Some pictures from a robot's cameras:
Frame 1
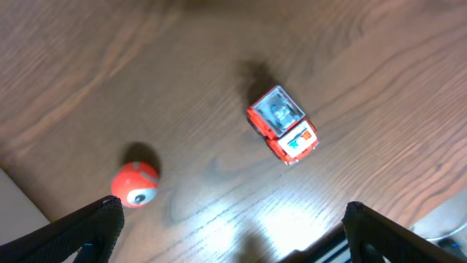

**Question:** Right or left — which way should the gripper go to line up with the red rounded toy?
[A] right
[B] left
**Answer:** B

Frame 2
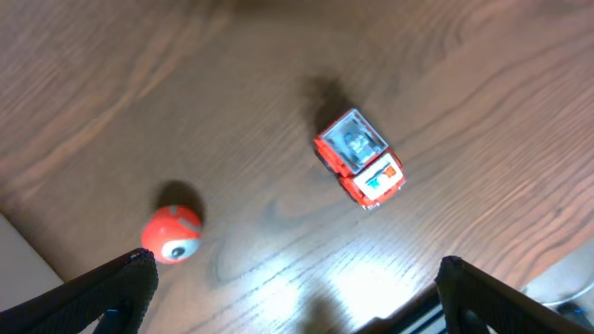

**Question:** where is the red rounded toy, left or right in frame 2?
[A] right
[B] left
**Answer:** B

